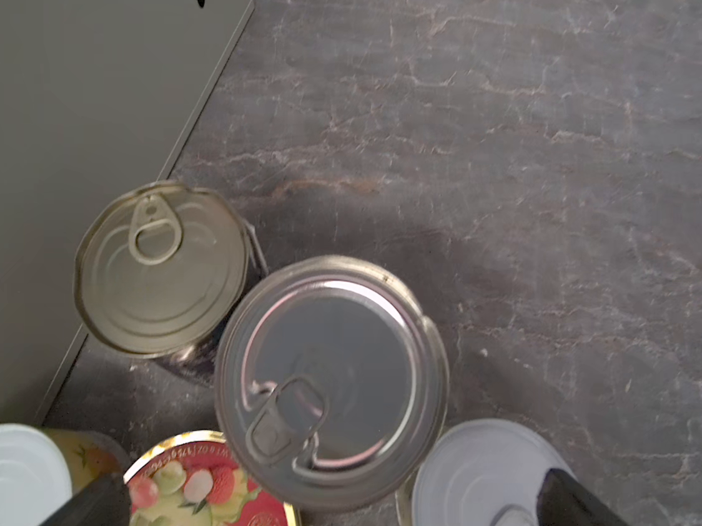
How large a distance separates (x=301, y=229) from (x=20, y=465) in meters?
0.195

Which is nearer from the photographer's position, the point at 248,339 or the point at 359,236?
the point at 248,339

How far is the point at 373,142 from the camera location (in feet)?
1.071

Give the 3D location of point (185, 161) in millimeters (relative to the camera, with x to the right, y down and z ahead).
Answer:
(-129, -74, 319)

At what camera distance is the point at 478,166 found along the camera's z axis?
31.9 cm

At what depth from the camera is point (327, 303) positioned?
0.164 metres

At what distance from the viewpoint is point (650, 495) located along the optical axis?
24.1cm

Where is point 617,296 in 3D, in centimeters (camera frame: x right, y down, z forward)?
(17.4, 2.1, 28.4)

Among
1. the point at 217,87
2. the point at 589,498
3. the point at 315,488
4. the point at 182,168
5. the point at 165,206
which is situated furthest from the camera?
the point at 217,87

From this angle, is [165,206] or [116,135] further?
[116,135]

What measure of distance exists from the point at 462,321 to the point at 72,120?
25.0 cm

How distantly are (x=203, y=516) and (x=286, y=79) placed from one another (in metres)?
0.299

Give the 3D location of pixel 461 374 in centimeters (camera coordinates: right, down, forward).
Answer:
(6.8, 6.4, 26.4)

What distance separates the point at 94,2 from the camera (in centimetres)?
21.0

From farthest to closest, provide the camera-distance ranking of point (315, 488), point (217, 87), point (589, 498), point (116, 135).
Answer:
point (217, 87), point (116, 135), point (315, 488), point (589, 498)

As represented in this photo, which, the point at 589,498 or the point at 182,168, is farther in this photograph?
the point at 182,168

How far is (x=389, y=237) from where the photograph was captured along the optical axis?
0.297 m

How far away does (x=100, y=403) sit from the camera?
0.830 feet

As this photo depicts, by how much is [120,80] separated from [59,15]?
0.049 metres

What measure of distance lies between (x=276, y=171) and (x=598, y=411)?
25.8cm

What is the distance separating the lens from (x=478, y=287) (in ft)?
0.932

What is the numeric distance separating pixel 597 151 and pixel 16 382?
0.408 meters

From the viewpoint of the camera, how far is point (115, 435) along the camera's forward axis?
24.7 cm
